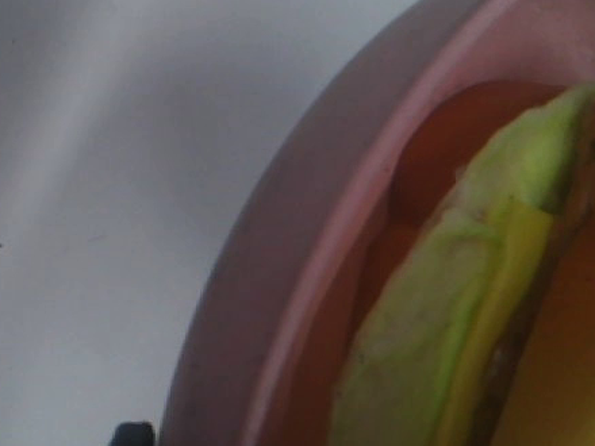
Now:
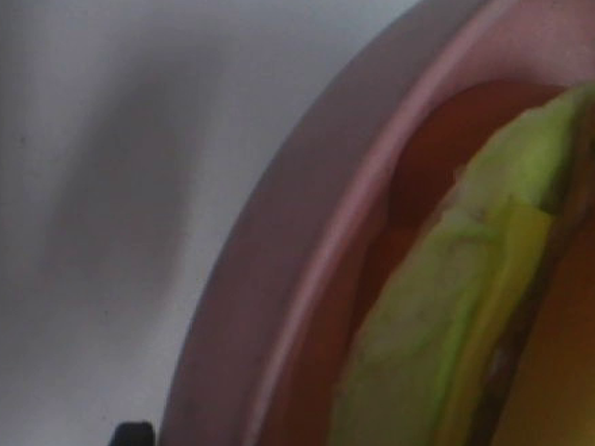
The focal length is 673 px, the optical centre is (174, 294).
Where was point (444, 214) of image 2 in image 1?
moved
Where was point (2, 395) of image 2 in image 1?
out of view
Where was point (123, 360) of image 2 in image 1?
[21, 103]
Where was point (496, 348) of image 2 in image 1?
moved
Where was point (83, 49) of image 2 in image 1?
out of view
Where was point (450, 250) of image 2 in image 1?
moved
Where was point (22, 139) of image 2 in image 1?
out of view
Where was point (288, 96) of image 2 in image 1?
out of view
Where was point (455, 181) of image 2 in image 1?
moved
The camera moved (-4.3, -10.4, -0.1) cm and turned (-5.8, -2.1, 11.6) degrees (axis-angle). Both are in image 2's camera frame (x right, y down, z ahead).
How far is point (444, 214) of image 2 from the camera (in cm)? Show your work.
Match in image 1: it moved, so can't triangulate
Depth by eye ≈ 12.0 cm
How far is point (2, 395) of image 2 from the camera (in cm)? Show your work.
Match in image 1: out of view, so can't triangulate
Depth by eye ≈ 21.0 cm
